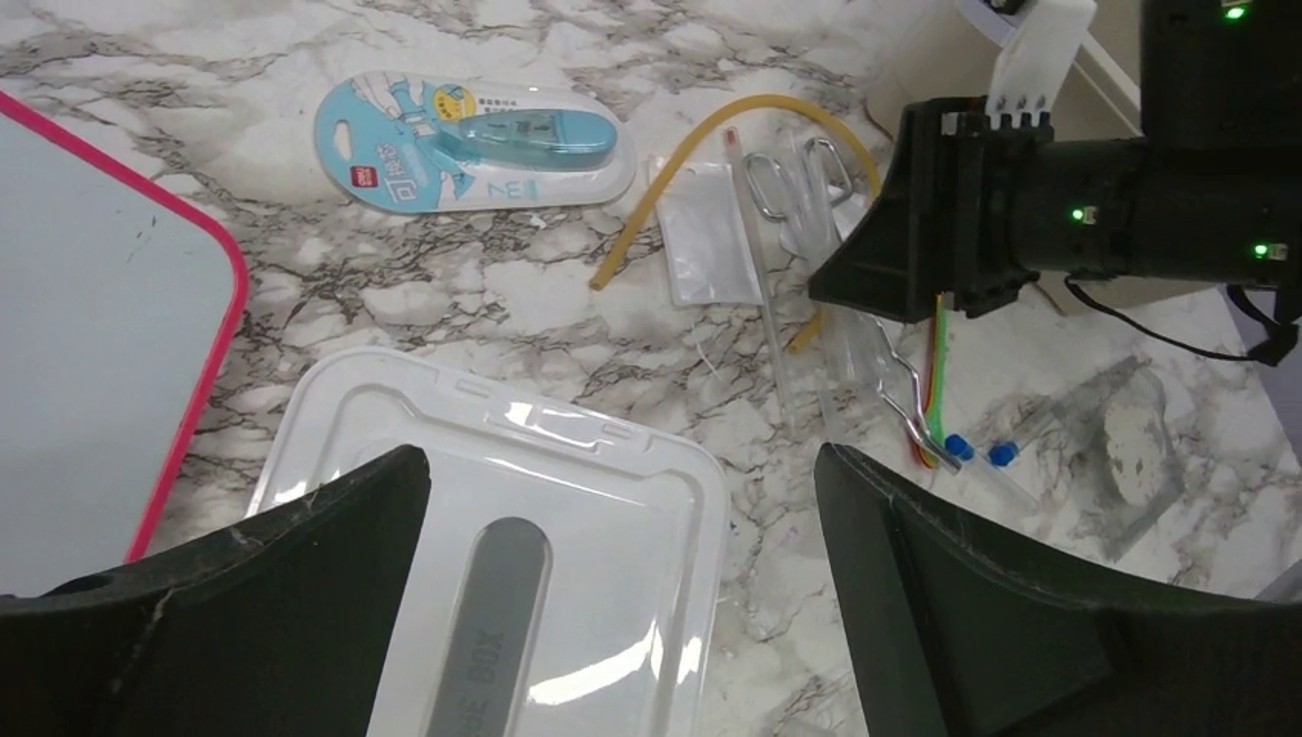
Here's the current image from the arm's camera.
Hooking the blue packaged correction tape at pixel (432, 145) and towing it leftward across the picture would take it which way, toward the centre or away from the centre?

away from the centre

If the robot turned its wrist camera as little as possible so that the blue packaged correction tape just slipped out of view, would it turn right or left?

right

